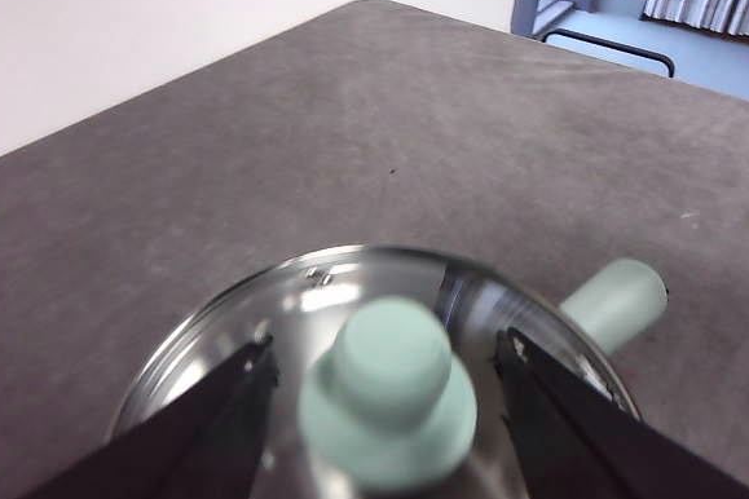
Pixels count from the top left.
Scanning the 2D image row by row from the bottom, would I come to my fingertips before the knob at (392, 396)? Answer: no
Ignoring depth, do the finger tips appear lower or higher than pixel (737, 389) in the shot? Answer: higher
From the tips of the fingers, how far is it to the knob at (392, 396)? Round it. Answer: 2 centimetres
